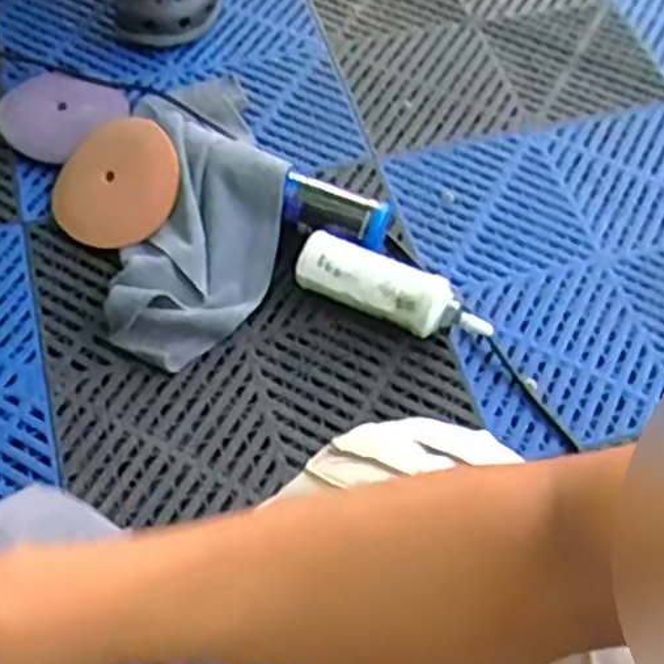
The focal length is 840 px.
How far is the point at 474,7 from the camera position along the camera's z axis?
1181 millimetres

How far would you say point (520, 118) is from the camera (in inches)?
41.50

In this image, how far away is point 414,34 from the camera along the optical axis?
1.129 meters

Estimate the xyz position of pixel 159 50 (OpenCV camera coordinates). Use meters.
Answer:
(-0.220, -0.358, 1.083)

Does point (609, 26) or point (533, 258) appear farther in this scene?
point (609, 26)

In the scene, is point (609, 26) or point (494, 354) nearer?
point (494, 354)

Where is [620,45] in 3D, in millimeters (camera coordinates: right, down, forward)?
(388, -386, 1149)

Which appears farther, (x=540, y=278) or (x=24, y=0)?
(x=24, y=0)

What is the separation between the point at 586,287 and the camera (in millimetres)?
911

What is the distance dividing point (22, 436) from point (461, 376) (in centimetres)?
43.1

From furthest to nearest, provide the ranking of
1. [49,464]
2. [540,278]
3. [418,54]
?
[418,54] → [540,278] → [49,464]

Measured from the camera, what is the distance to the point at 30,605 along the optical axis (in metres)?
0.305

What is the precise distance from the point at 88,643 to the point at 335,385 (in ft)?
1.778

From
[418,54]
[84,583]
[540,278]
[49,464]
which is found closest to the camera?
[84,583]

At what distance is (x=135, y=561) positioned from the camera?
31.8 cm

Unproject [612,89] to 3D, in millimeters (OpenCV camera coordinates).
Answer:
(359, -310, 1092)

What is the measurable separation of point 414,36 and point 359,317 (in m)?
0.466

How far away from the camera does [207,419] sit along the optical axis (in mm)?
817

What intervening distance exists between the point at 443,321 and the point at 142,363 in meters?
0.303

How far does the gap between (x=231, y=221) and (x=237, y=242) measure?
23 mm

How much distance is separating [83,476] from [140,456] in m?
0.055

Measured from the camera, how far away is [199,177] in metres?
0.892

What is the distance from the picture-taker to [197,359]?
0.838 m
